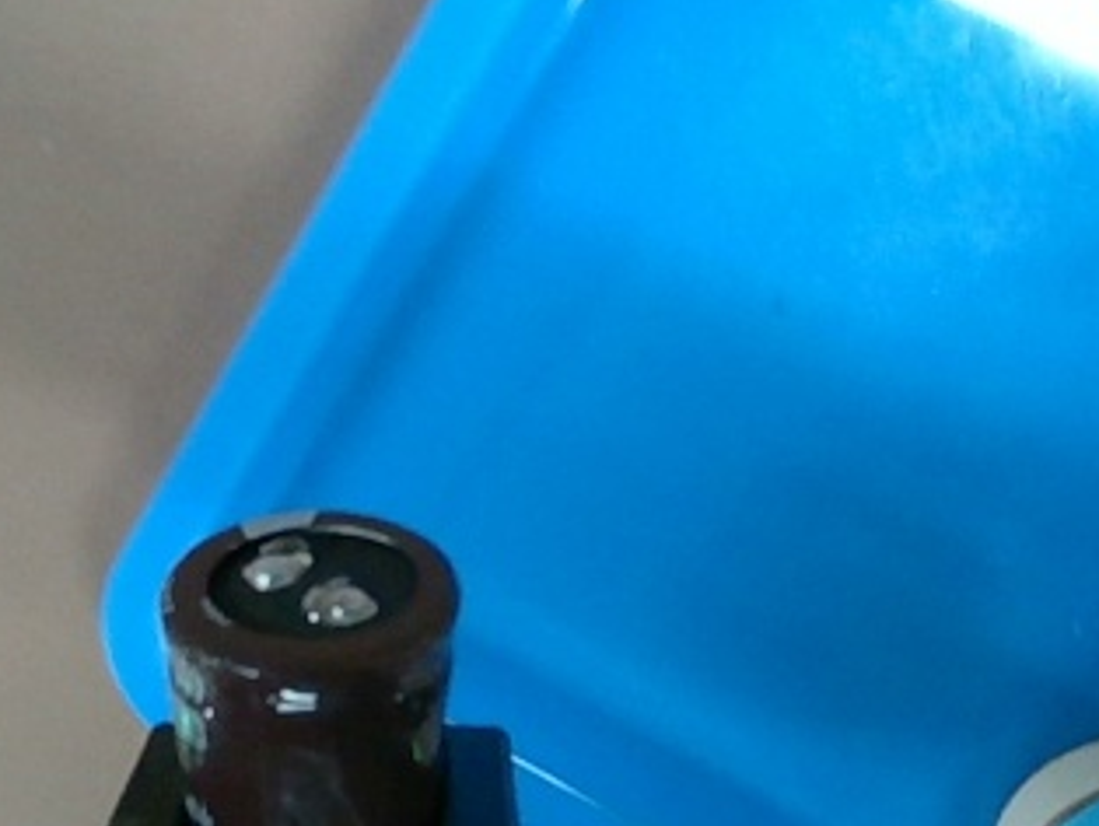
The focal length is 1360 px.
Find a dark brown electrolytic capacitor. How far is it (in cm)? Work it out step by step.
Pixel: (309, 621)
Opposite edges: (197, 824), (435, 824)
Size in the image = 435 − 197 = 238 px
Real size ≈ 2.4 cm
Distance = focal length × real size ÷ size in the image = 1360 × 2.4 ÷ 238 = 13.7 cm
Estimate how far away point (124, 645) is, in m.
0.294
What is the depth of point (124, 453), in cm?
31.5
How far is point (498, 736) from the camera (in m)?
0.161
